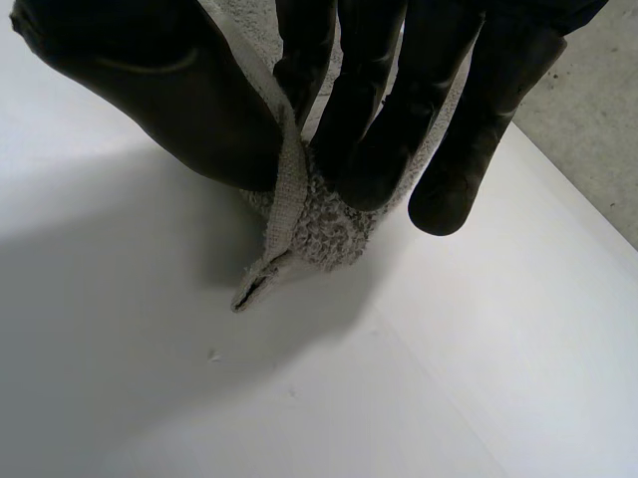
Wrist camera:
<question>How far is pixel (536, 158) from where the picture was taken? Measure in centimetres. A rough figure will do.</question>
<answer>52 cm.</answer>
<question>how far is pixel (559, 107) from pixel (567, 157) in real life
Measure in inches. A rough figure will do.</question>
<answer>3 in.</answer>
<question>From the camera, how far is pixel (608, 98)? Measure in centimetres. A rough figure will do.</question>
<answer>51 cm.</answer>
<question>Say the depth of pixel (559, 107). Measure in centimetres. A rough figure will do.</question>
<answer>55 cm.</answer>
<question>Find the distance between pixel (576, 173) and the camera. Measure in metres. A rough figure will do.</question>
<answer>0.56 m.</answer>
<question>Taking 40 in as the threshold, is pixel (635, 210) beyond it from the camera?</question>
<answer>No.</answer>
